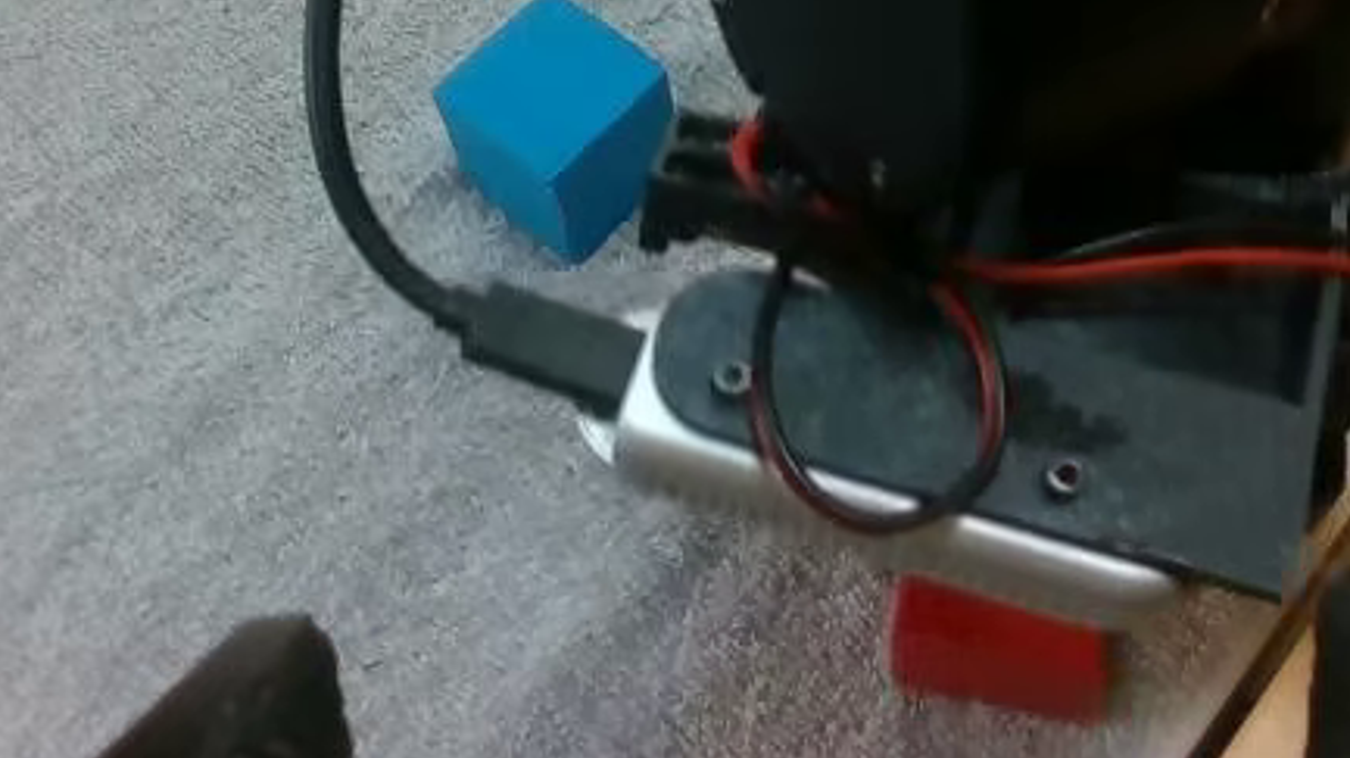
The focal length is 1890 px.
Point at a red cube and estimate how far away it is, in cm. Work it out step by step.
Pixel: (1002, 647)
Endpoints: (886, 630), (1111, 680)
Size in pixels = √((1111 − 886)² + (680 − 630)²) = 230 px
True size ≈ 4.2 cm
Depth = focal length × true size ÷ size in pixels = 1890 × 4.2 ÷ 230 = 34.5 cm
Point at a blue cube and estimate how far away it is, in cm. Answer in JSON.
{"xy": [553, 120], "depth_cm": 42.0}
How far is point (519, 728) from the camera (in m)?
0.393
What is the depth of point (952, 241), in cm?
24.3
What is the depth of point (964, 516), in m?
0.233
